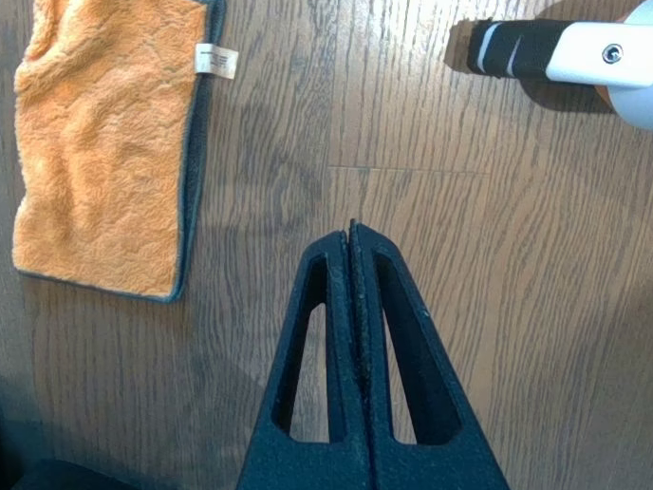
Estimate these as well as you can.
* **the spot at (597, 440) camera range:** 560mm
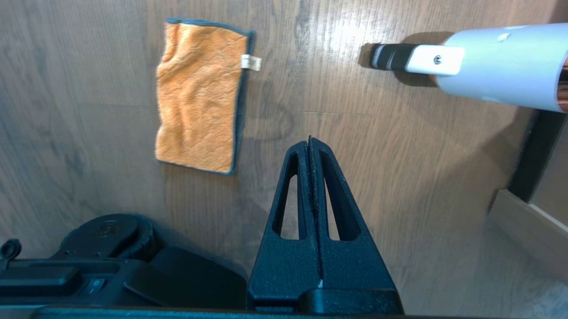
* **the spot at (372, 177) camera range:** 506mm
